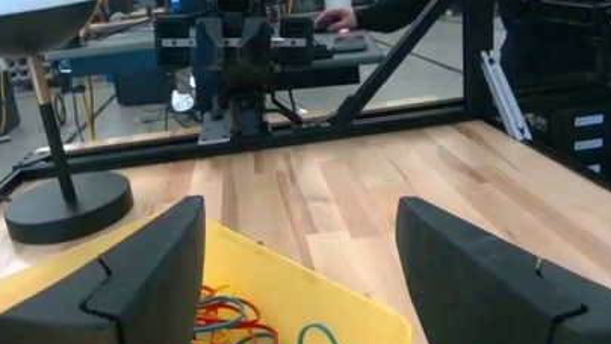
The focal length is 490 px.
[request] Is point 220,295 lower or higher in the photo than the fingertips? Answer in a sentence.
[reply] In the photo, point 220,295 appears lower than the fingertips.
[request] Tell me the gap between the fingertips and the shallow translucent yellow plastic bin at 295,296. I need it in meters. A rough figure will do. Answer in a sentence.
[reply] The distance from the fingertips to the shallow translucent yellow plastic bin at 295,296 is 0.24 m.
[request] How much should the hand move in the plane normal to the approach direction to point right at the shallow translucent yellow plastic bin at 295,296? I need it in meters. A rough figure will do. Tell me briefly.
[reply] Move the gripper 0.01 m right and 0.16 m down.
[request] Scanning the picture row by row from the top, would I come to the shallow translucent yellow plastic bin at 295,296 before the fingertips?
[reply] No.
